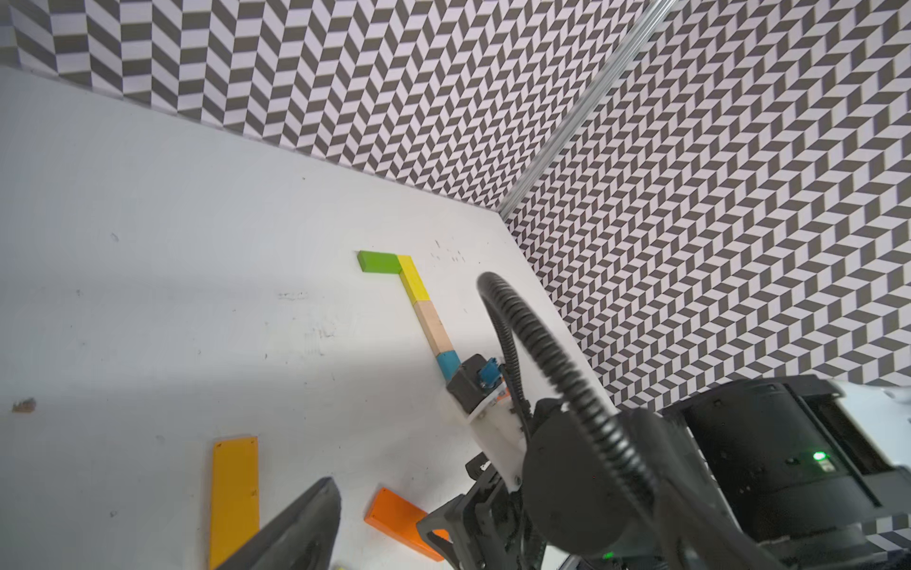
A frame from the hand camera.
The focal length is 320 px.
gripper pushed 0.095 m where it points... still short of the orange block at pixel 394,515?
yes
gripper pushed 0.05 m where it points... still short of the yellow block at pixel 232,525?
yes
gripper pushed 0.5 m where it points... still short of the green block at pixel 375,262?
no
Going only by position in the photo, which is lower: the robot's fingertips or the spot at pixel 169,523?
the spot at pixel 169,523
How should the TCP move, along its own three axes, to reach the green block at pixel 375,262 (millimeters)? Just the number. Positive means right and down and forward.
-163, 83, 405
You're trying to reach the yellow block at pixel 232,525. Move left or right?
left
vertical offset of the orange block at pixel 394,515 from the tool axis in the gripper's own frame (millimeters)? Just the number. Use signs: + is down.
230
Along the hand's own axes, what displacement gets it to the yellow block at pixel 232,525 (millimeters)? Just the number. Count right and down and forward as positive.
-190, 163, 83
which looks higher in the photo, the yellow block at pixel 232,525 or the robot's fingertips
the robot's fingertips
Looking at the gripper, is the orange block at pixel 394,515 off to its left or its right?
left
